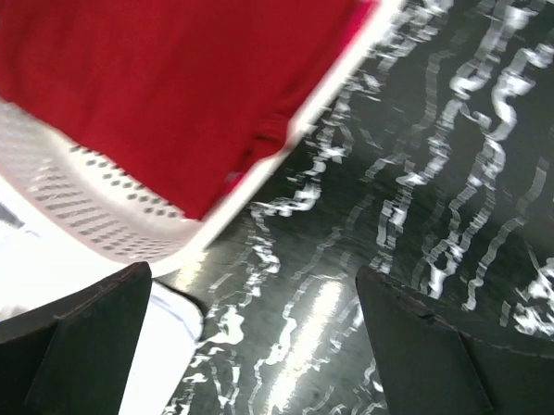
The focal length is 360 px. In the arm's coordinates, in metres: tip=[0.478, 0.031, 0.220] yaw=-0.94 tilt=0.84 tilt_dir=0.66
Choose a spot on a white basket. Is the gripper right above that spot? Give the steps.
White basket: pixel (63, 189)
Where the gripper would land: (264, 239)
Gap right in the picture ≈ -0.183 m
Gap up in the picture ≈ 0.046 m
Picture right, in the arm's axes = (cos(yaw), sin(yaw)) = (cos(-0.94), sin(-0.94)) = (0.590, -0.808)
Picture up, in the arm's axes = (-sin(yaw), cos(yaw)) = (0.808, 0.590)
Move = gap right × picture right + gap up × picture up = -0.183 × (0.590, -0.808) + 0.046 × (0.808, 0.590) = (-0.071, 0.175) m
Target = tip + move = (0.478, 0.031) + (-0.071, 0.175) = (0.407, 0.206) m
Length of the move = √((-0.071)² + 0.175²) = 0.189 m
Lined up (within 0.02 m)? 0.189 ≥ 0.02, so no
